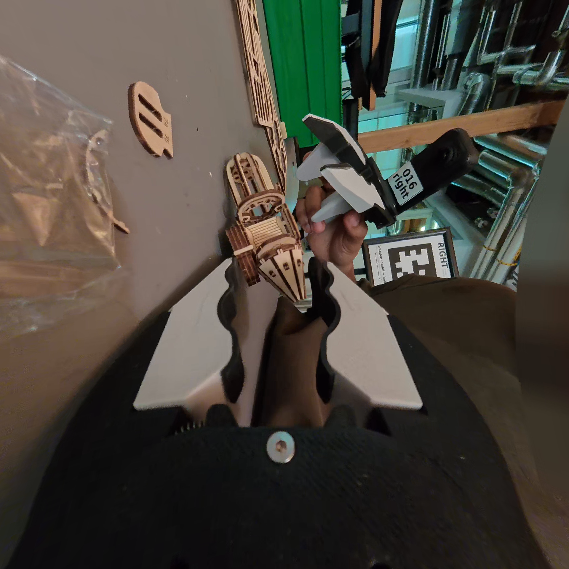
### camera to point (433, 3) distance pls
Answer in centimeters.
Around 419.1 centimeters.

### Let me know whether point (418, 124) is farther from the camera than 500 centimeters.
No.

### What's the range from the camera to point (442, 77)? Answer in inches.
Around 165.3 inches.

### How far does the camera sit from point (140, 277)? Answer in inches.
Around 3.6 inches.

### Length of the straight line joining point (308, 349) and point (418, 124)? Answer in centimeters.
Around 300.5 centimeters.

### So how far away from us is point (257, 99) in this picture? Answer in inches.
Around 9.7 inches.

